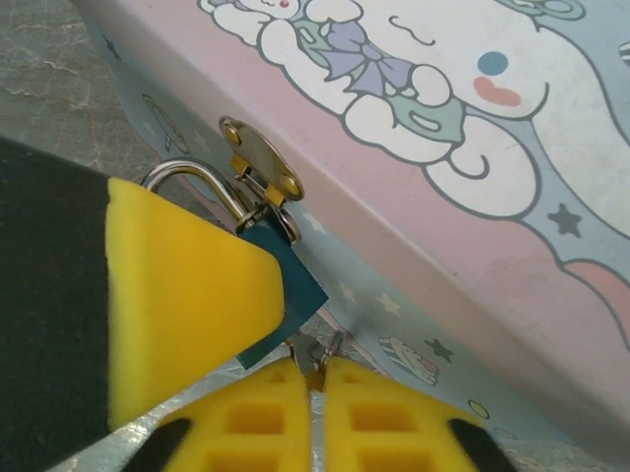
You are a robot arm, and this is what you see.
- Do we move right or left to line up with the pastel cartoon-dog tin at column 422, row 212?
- Right.
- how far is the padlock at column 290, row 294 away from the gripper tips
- 2.3 cm.
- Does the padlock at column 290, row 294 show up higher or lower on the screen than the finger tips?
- Higher.
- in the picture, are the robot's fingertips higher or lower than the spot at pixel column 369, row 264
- Lower.
